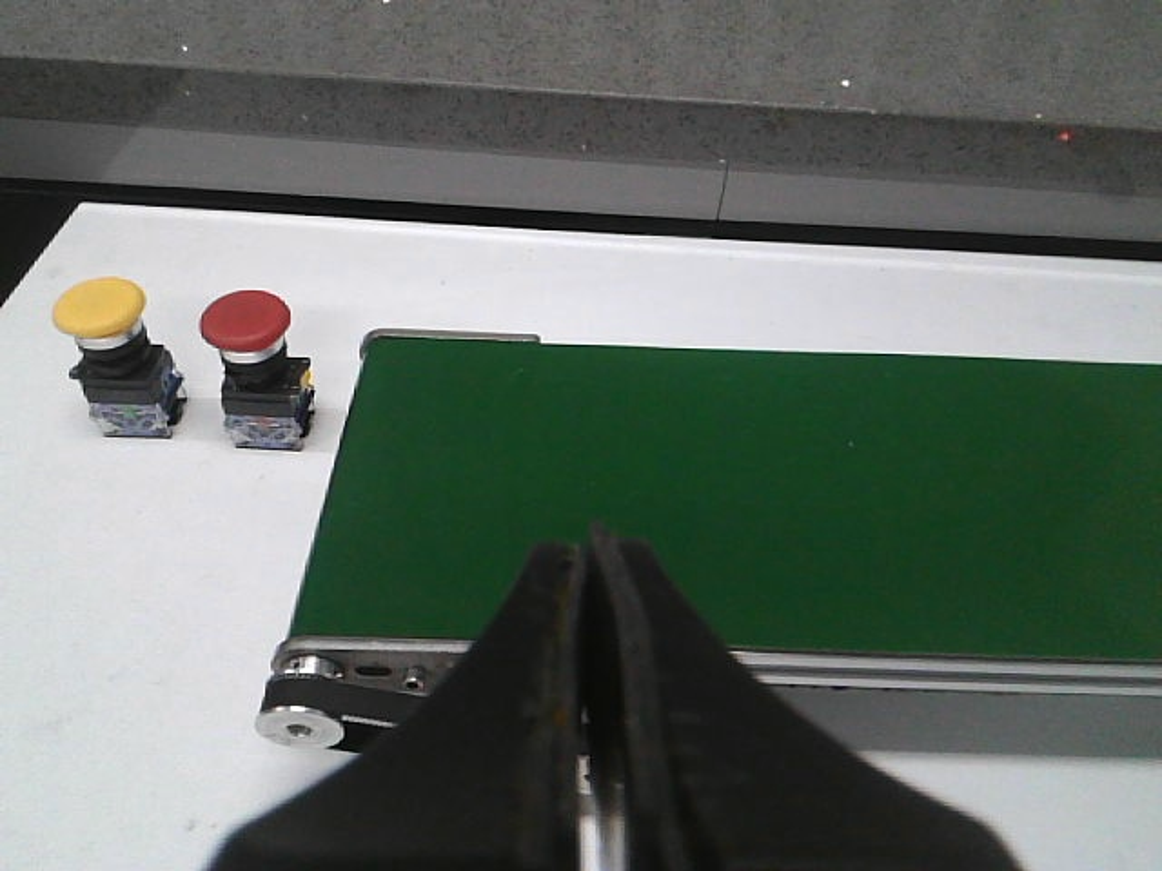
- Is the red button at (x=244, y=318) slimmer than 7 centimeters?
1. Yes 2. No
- 1
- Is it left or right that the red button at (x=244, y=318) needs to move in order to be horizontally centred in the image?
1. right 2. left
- 1
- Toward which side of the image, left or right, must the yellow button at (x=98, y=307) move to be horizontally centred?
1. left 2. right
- 2
